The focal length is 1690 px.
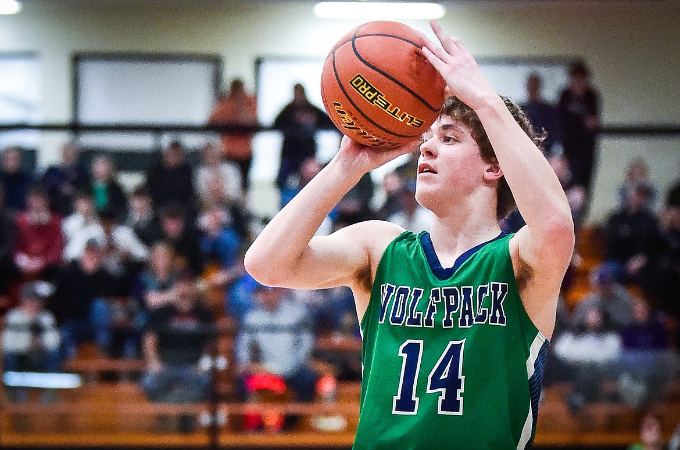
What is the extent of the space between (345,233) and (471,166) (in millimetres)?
452

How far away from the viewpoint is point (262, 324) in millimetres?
12844

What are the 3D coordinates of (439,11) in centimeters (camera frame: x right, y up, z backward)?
(129, 277, -2187)

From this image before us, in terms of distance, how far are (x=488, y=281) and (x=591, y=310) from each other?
802 centimetres

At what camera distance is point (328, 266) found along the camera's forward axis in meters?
4.67

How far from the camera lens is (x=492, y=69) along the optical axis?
22.0 metres

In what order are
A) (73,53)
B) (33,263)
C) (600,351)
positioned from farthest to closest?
1. (73,53)
2. (33,263)
3. (600,351)

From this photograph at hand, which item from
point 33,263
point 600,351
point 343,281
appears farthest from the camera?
point 33,263

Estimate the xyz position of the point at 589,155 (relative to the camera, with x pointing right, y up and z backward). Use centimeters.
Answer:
(182, 51, -1234)

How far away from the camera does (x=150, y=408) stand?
12.0m

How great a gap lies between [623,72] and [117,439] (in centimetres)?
1156

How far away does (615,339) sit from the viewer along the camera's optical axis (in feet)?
40.0

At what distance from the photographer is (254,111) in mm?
17172

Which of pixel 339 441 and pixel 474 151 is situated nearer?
pixel 474 151

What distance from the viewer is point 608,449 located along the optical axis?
38.9 ft

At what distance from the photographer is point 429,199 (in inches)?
179

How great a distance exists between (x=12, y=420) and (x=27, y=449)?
0.23m

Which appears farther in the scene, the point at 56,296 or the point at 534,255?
the point at 56,296

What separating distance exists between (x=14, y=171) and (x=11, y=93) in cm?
823

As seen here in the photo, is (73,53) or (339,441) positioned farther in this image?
(73,53)

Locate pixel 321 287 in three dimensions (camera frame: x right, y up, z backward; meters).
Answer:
(-0.05, -0.18, -4.86)

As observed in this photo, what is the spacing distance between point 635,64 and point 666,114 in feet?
3.90

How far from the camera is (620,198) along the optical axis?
499 inches
